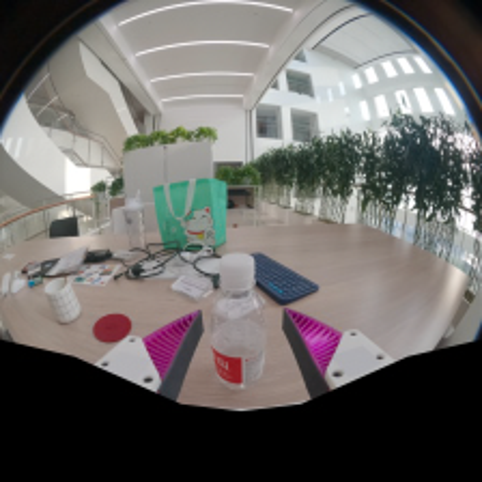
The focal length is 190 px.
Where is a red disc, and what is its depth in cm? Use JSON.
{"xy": [110, 328], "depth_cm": 25.9}
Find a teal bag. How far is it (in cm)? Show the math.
Location: (192, 209)
Endpoints: (189, 179), (189, 242)
Apparent size = 242 - 179 = 63 px
Actual size ~ 21.8 cm
Depth = focal length * actual size / apparent size = 190 * 21.8 / 63 = 65.7 cm
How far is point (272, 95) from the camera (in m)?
5.015
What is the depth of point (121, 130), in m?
4.631
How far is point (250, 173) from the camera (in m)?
2.936
